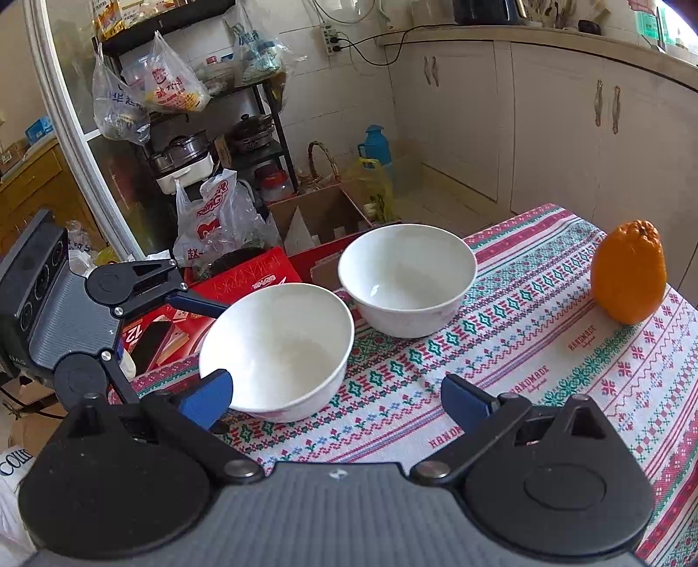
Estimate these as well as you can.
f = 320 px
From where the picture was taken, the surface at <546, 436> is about 61 mm away.
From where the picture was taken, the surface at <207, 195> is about 1011 mm away.
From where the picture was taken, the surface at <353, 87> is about 1406 mm away.
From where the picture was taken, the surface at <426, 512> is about 41 mm away.
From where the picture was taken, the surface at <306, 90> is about 1357 mm away.
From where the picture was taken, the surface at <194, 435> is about 66 mm away.
